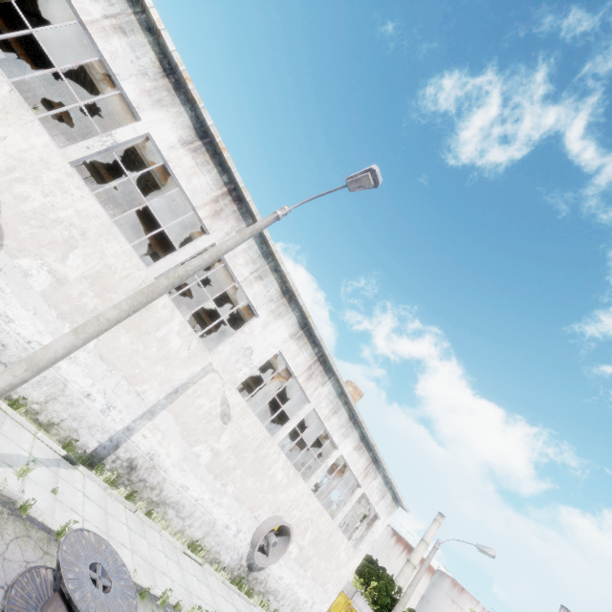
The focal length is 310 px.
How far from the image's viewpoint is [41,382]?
31.2 ft

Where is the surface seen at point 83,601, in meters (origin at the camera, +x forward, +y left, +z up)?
(5.04, 3.66, -4.86)

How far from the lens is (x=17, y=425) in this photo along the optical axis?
343 inches

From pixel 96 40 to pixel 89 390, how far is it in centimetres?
1085

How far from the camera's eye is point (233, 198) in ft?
39.9

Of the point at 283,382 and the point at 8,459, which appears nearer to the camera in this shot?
the point at 8,459

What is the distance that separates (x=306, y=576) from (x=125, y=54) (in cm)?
2560

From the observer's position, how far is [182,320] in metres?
11.7

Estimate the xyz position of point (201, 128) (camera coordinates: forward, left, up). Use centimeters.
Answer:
(1112, 380, 644)

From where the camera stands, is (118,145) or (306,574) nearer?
(118,145)

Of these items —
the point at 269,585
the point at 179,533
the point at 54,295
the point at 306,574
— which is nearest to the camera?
the point at 54,295

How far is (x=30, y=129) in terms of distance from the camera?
28.1ft

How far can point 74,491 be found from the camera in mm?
8797

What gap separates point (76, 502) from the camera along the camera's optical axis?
852 cm

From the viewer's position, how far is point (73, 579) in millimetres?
5184

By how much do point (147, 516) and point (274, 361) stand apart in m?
8.90

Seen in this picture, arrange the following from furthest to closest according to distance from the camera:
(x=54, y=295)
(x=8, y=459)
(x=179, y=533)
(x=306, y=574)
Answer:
(x=306, y=574) → (x=179, y=533) → (x=54, y=295) → (x=8, y=459)

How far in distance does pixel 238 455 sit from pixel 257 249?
938 centimetres

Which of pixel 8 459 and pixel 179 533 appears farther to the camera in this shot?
pixel 179 533

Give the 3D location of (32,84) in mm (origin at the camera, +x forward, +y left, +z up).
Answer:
(21344, 19043, 15441)

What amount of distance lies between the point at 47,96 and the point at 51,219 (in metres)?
17.7

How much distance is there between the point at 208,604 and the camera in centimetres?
1107

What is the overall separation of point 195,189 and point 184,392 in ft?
25.6
